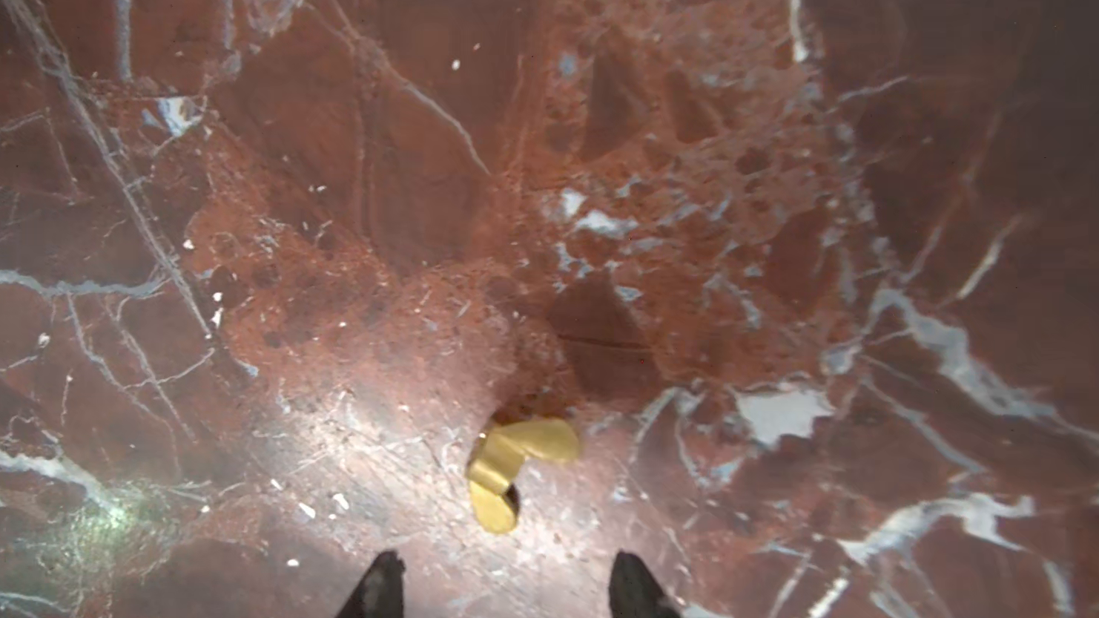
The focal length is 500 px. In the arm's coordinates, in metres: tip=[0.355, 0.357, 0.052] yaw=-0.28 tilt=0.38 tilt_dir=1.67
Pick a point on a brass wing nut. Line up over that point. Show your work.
Brass wing nut: pixel (496, 455)
Spot straight below the gripper: (530, 472)
Offset right in the picture ≈ -0.008 m
Offset up in the picture ≈ 0.009 m
Picture right, in the arm's axes = (cos(yaw), sin(yaw)) = (cos(-0.28), sin(-0.28)) = (0.961, -0.276)
Picture up, in the arm's axes = (-sin(yaw), cos(yaw)) = (0.276, 0.961)
Move = offset right · picture right + offset up · picture up = -0.008 · (0.961, -0.276) + 0.009 · (0.276, 0.961) = (-0.005, 0.011) m
New position = tip + move = (0.355, 0.357) + (-0.005, 0.011) = (0.350, 0.368) m
Distance to move = √((-0.005)² + 0.011²) = 0.012 m
Already lined up (within 0.02 m)? 0.012 < 0.02, so yes
